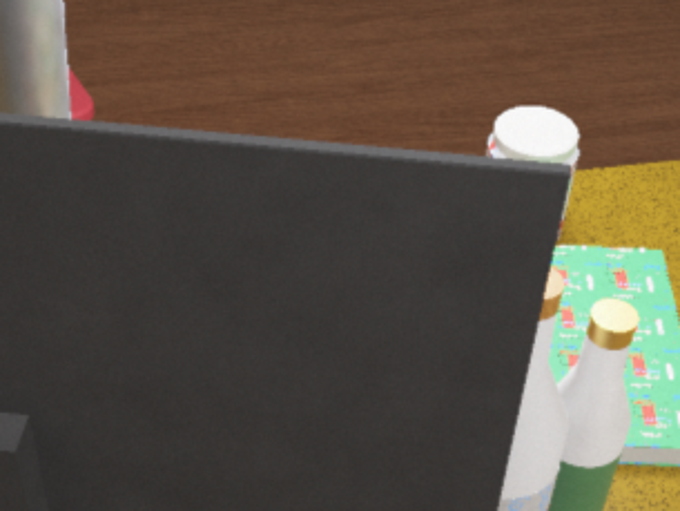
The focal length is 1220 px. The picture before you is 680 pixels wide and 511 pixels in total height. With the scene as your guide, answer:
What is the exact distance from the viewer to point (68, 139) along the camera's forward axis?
0.51 metres

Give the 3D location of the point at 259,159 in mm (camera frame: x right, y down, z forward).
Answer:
(-33, -40, 512)

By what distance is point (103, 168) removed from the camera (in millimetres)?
522

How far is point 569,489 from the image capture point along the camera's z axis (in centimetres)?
85.0

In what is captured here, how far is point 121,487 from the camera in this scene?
2.182 feet

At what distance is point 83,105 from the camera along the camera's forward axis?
209.2cm

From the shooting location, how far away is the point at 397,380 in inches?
23.20

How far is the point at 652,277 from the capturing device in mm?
1126

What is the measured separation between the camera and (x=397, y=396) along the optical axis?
1.957 feet

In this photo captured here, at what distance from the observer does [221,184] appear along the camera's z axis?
52.2 centimetres
